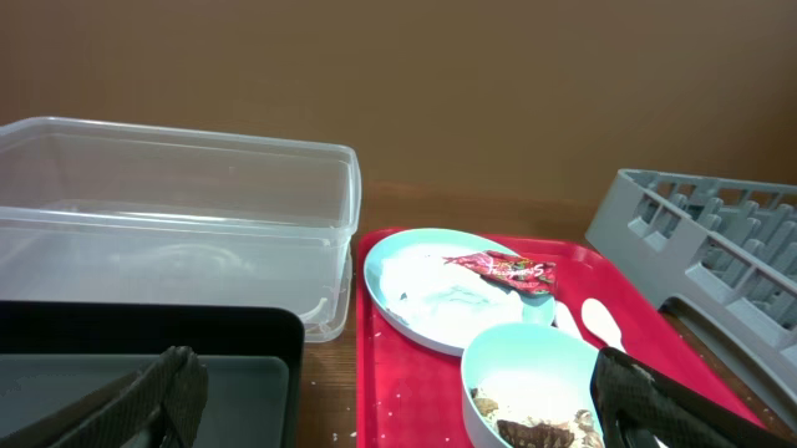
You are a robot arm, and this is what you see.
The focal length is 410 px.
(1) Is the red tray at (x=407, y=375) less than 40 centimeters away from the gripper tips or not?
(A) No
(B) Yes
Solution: B
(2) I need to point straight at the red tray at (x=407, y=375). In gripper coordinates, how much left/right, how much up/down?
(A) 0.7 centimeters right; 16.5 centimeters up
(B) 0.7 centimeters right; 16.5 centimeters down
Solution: B
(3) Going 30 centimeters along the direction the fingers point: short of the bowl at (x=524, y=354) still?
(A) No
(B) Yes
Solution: A
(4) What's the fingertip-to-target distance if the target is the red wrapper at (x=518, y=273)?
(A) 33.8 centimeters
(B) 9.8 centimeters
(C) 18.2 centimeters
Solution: A
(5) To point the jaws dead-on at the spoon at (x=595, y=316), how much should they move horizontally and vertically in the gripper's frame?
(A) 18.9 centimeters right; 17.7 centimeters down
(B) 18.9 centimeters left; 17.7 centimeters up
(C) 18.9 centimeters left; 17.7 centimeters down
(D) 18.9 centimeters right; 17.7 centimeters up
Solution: A
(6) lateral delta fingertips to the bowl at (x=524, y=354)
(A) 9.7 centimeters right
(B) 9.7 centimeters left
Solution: A
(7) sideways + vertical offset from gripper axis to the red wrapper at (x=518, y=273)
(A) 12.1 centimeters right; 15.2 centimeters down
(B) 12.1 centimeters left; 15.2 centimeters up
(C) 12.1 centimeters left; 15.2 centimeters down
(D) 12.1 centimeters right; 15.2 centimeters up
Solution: A
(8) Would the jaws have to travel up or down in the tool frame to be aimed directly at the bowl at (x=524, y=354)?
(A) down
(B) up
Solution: A
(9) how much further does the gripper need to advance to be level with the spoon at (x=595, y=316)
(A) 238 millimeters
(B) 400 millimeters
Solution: A
